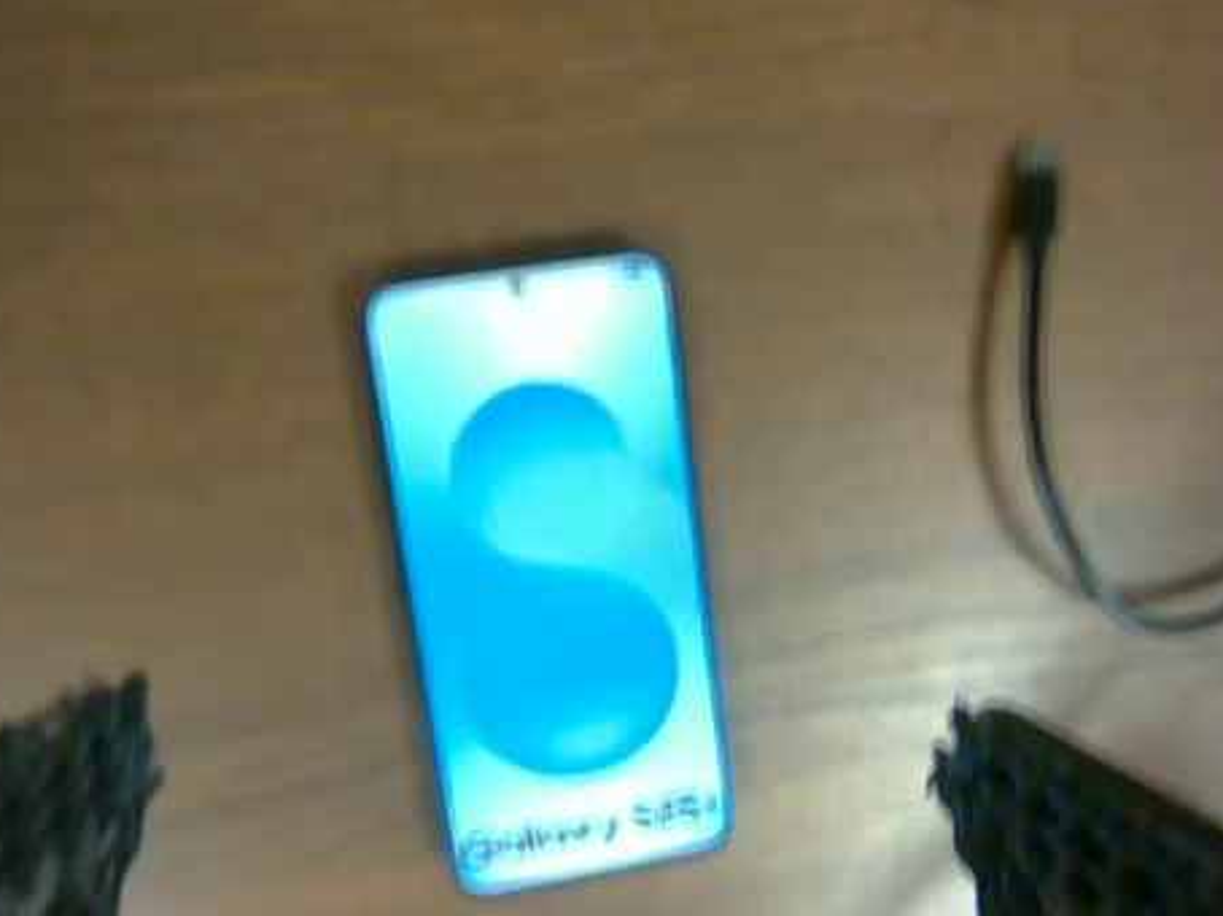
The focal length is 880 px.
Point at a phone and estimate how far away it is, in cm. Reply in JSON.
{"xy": [523, 351], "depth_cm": 21.2}
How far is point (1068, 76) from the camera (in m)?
0.234
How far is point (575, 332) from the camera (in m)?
0.213
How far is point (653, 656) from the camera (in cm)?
22.3
